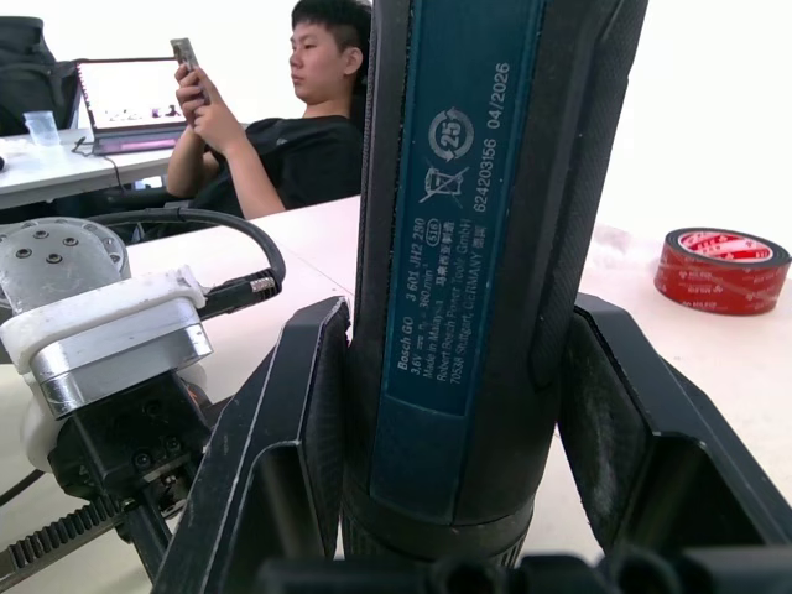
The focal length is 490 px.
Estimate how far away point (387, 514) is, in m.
0.083
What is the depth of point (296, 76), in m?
1.038
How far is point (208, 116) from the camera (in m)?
0.903
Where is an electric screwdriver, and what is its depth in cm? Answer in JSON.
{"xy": [496, 98], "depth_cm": 5.8}
